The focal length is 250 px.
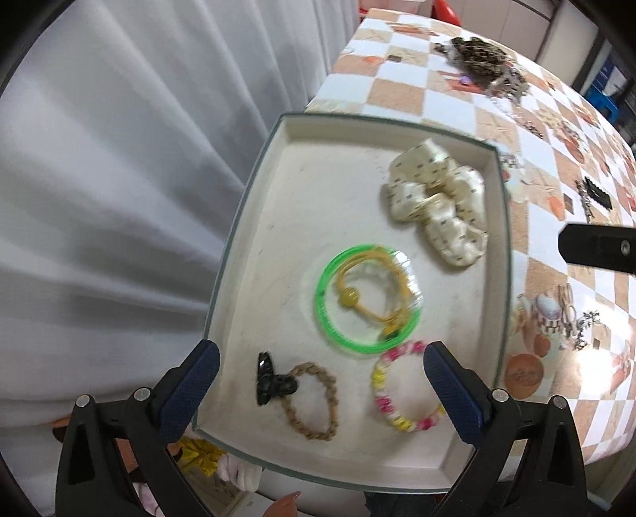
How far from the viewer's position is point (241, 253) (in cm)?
19.3

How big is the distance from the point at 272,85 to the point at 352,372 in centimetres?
60.2

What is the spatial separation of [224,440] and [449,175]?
0.864 ft

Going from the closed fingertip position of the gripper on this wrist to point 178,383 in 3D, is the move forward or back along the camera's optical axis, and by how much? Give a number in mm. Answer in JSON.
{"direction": "back", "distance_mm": 61}

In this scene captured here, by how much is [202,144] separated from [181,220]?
0.565 feet

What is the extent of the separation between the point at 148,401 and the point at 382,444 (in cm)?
16.9

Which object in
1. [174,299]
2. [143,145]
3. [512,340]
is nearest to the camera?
[512,340]

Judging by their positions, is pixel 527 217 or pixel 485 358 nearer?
pixel 485 358

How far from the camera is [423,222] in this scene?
185 millimetres

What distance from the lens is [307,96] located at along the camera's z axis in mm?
673

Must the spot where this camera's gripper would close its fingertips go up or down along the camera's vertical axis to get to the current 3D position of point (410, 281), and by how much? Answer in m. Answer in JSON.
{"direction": "up", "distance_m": 0.027}

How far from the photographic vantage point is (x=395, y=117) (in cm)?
22.2

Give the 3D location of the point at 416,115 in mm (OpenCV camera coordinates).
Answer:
(108, -175, 219)

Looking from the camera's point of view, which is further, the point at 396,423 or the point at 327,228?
the point at 327,228

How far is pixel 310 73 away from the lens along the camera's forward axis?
61.2 centimetres

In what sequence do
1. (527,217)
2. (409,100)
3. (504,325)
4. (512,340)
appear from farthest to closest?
(409,100) → (527,217) → (512,340) → (504,325)

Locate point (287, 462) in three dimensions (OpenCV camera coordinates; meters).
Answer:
(-0.024, 0.142, 0.141)

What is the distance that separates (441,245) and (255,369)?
17.2 centimetres

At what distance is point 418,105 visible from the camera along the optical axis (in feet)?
0.729

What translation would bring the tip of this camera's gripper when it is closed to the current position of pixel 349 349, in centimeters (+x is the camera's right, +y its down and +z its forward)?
(2.2, 2.3, 4.3)

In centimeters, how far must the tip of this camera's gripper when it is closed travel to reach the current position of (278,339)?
6.5

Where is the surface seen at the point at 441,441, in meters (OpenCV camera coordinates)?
(0.098, 0.137, 0.145)

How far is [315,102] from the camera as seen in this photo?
243 millimetres

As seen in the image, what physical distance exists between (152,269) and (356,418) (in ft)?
1.426

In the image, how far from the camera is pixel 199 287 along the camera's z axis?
54.7cm

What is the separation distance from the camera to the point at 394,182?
6.94 inches
